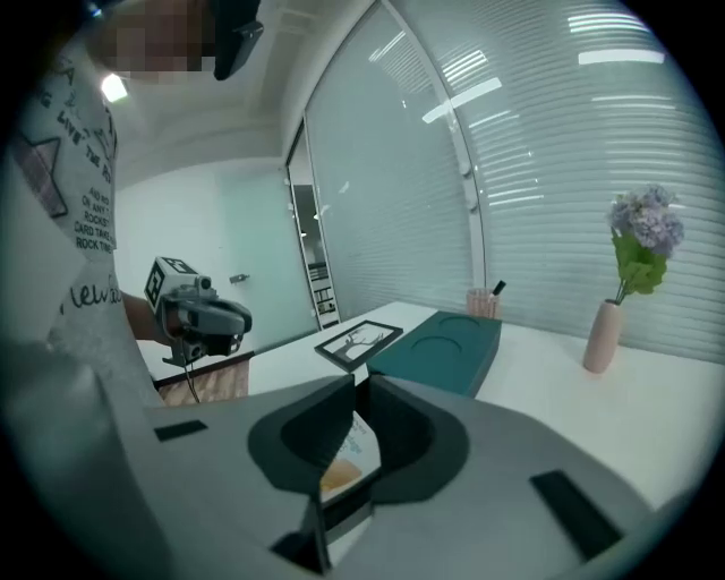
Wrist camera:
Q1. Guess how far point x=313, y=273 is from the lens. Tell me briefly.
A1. The camera is separated from point x=313, y=273 by 2495 millimetres.

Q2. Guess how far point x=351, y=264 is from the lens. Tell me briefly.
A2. The camera is separated from point x=351, y=264 by 1032 millimetres.

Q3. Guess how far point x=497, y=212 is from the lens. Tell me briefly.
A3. The camera is separated from point x=497, y=212 by 352 millimetres.

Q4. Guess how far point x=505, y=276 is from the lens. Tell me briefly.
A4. The camera is separated from point x=505, y=276 by 381 millimetres.

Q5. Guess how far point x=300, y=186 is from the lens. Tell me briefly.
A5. The camera is separated from point x=300, y=186 by 2067 millimetres.

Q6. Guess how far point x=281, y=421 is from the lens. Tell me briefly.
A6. The camera is separated from point x=281, y=421 by 51 millimetres.

